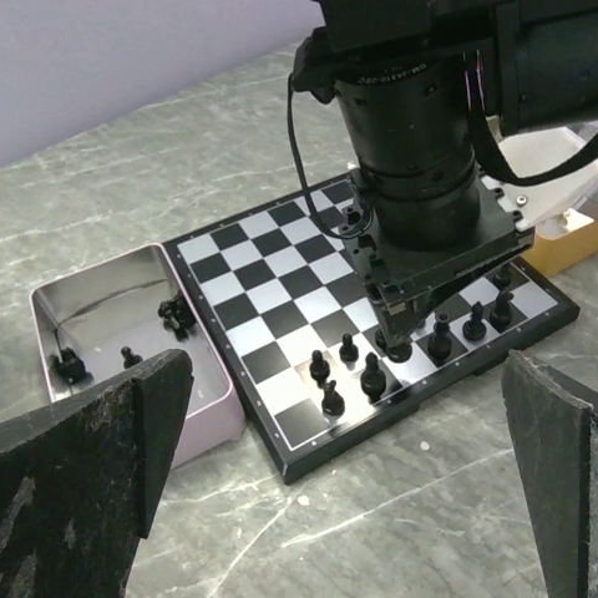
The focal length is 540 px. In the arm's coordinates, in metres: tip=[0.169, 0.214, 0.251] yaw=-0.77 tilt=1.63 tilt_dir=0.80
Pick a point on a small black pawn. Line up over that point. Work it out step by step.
Small black pawn: pixel (373, 379)
Where the gripper would land: below the picture
Offset right in the picture ~ 0.004 m
Offset up in the picture ~ 0.147 m
Picture right, in the arm's axes = (cos(yaw), sin(yaw)) = (cos(-0.77), sin(-0.77)) = (0.718, -0.696)
Picture up, in the arm's axes = (-sin(yaw), cos(yaw)) = (0.696, 0.718)
Move = offset right * picture right + offset up * picture up = 0.004 * (0.718, -0.696) + 0.147 * (0.696, 0.718) = (0.105, 0.103) m
Target = tip + move = (0.169, 0.214) + (0.105, 0.103) = (0.274, 0.317) m
Distance to move = sqrt(0.105**2 + 0.103**2) = 0.147 m
Lined up before moving (within 0.02 m)? 0.147 >= 0.02, so no
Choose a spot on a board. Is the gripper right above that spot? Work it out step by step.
Board: pixel (269, 279)
Where the gripper would land: below the picture
Offset right in the picture ~ -0.091 m
Offset up in the picture ~ 0.260 m
Picture right, in the arm's axes = (cos(yaw), sin(yaw)) = (cos(-0.77), sin(-0.77)) = (0.718, -0.696)
Picture up, in the arm's axes = (-sin(yaw), cos(yaw)) = (0.696, 0.718)
Move = offset right * picture right + offset up * picture up = -0.091 * (0.718, -0.696) + 0.260 * (0.696, 0.718) = (0.116, 0.250) m
Target = tip + move = (0.169, 0.214) + (0.116, 0.250) = (0.285, 0.464) m
Distance to move = sqrt(0.116**2 + 0.250**2) = 0.276 m
Lined up (within 0.02 m)? 0.276 >= 0.02, so no
